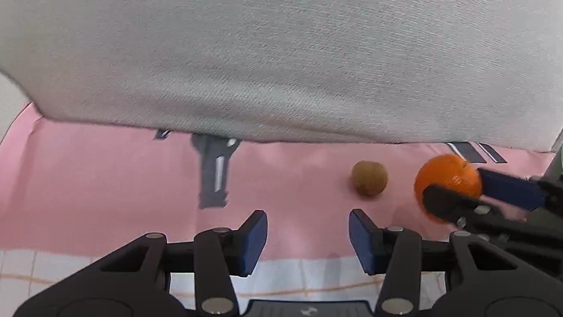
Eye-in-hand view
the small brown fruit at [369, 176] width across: 2.7 cm.
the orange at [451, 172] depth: 16.9 cm.
